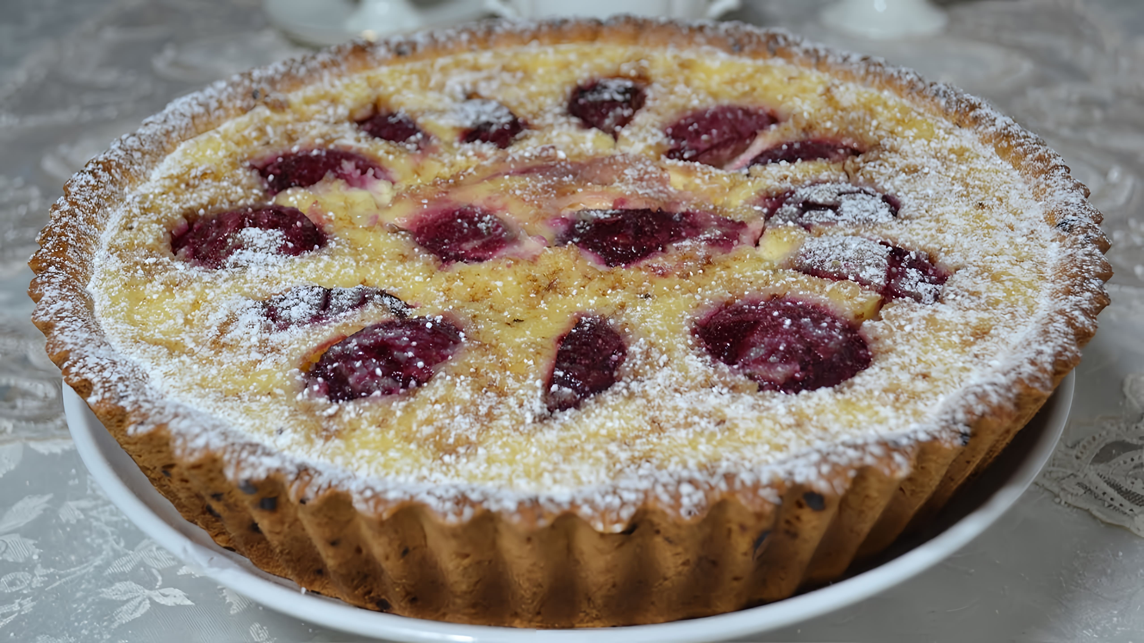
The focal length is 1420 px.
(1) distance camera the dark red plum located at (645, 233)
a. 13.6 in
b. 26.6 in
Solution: a.
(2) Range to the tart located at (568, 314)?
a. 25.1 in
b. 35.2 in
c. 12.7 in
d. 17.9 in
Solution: c.
